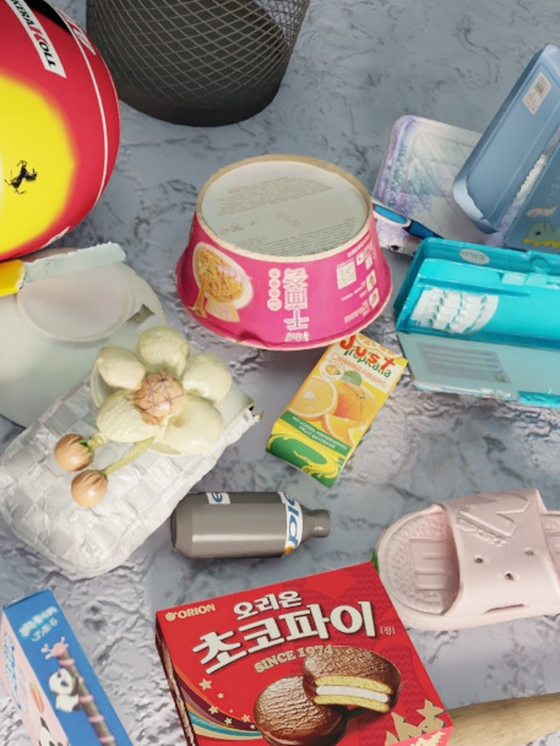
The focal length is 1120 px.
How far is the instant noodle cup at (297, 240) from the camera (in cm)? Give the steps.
Edges: (175, 272), (390, 270)
Physical size ≈ 17.2 cm
Size in the image = sqrt((390 - 175)^2 + (272 - 270)^2) = 215 px
Distance from the camera = focal length * physical size / size in the image = 1120 * 17.2 / 215 = 89.6 cm
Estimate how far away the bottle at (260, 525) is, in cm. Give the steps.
Edges: (169, 525), (331, 525)
Physical size ≈ 11.3 cm
Size in the image = 331 - 169 = 162 px
Distance from the camera = focal length * physical size / size in the image = 1120 * 11.3 / 162 = 78.1 cm
